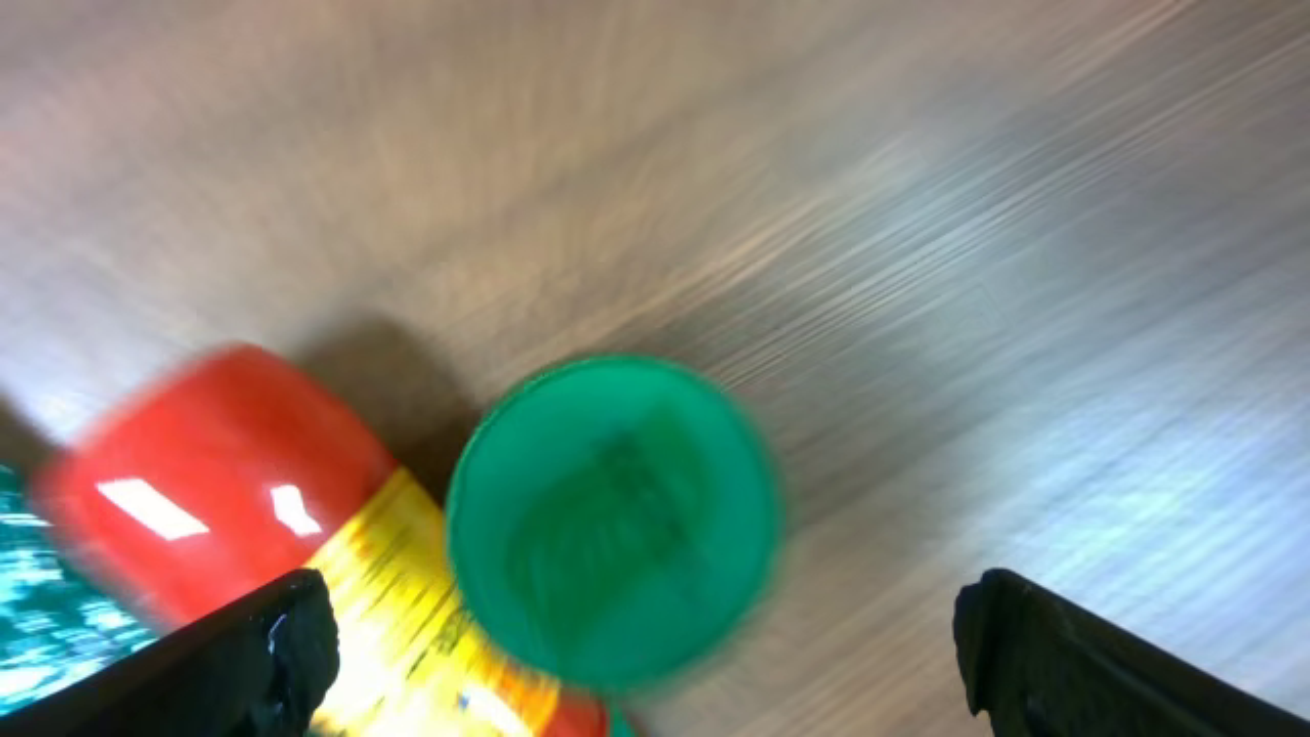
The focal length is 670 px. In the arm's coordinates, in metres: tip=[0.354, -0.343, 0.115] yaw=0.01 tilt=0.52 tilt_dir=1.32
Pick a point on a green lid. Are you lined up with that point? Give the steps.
Green lid: pixel (617, 508)
Going straight down, the gripper lands at: (623, 545)
Gap right in the picture ≈ -0.002 m
Gap up in the picture ≈ 0.008 m
Picture right, in the arm's axes = (cos(yaw), sin(yaw)) = (cos(0.01), sin(0.01)) = (1.000, 0.010)
Picture up, in the arm's axes = (-sin(yaw), cos(yaw)) = (-0.010, 1.000)
Move = gap right · picture right + gap up · picture up = -0.002 · (1.000, 0.010) + 0.008 · (-0.010, 1.000) = (-0.002, 0.008) m
Target = tip + move = (0.354, -0.343) + (-0.002, 0.008) = (0.352, -0.335) m
Length of the move = √((-0.002)² + 0.008²) = 0.008 m
Lined up (within 0.02 m)? 0.008 < 0.02, so yes
